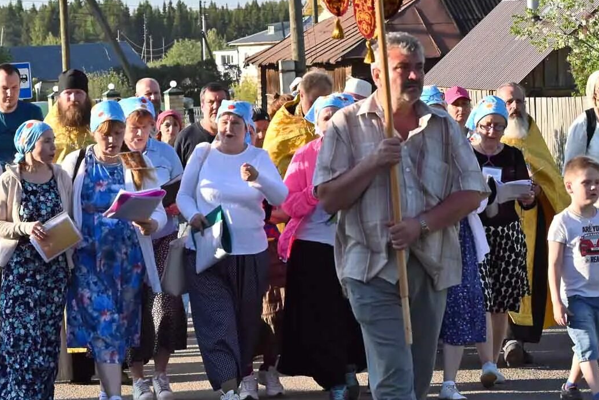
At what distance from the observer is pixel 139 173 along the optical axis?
9.10 meters

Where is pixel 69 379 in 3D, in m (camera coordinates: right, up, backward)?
(-1.55, -1.21, -10.20)

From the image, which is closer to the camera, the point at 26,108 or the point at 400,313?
the point at 400,313

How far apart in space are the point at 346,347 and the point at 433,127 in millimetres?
2844

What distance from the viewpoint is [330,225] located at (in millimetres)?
9128

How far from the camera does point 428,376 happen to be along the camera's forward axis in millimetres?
6712

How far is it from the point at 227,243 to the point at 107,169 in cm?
84

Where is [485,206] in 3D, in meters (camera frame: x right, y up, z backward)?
(1.17, -0.04, -9.55)

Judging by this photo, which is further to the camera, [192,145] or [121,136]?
[192,145]

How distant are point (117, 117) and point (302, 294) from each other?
154 centimetres

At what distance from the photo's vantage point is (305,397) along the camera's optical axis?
9411 mm

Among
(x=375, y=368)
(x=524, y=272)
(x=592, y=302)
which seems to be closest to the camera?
(x=375, y=368)

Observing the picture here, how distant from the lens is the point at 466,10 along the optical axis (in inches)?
1652

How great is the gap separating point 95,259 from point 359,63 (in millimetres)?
32546

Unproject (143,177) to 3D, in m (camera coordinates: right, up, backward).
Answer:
(-0.94, 0.14, -9.14)

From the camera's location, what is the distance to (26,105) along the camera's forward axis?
1131cm

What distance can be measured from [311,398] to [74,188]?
1.98m

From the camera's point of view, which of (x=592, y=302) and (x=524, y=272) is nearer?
(x=592, y=302)

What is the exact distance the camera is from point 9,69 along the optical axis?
10.9 meters

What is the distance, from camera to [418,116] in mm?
6549

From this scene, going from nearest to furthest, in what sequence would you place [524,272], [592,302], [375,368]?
[375,368], [592,302], [524,272]

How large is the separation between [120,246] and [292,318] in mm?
1137

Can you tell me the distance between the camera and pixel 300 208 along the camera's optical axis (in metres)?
9.09
